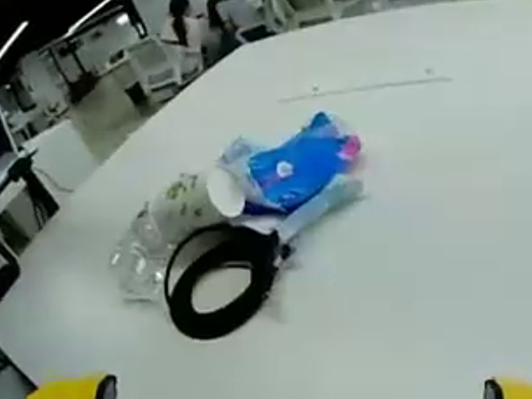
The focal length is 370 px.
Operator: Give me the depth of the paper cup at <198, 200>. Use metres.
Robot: 0.331 m
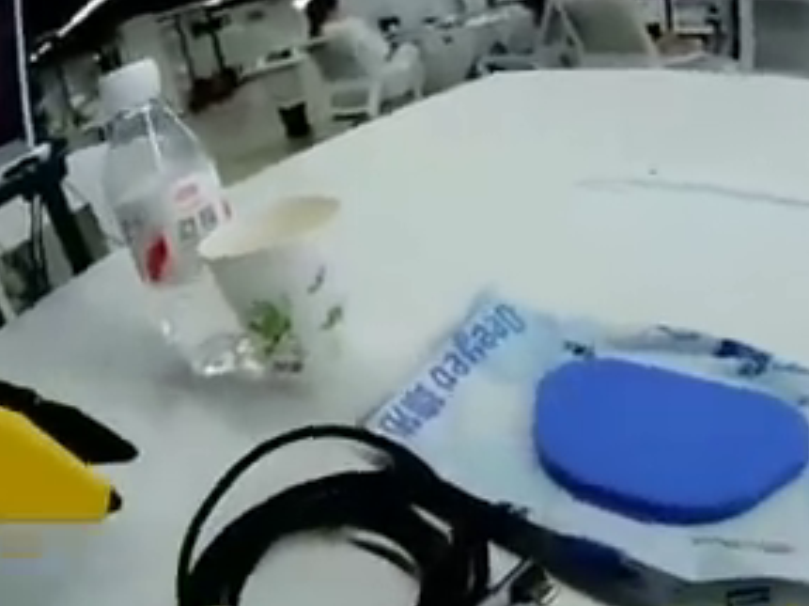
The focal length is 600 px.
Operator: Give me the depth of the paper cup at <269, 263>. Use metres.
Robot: 0.246 m
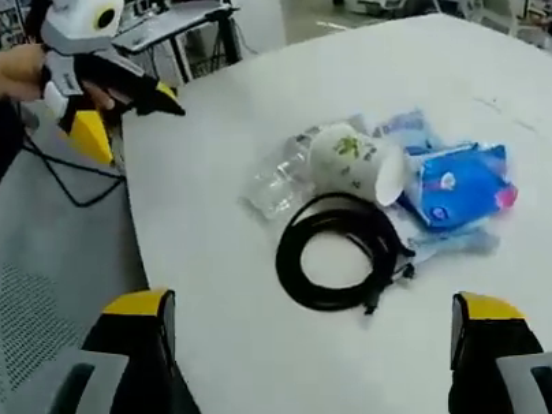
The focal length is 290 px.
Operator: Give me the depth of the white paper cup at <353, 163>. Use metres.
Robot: 0.253 m
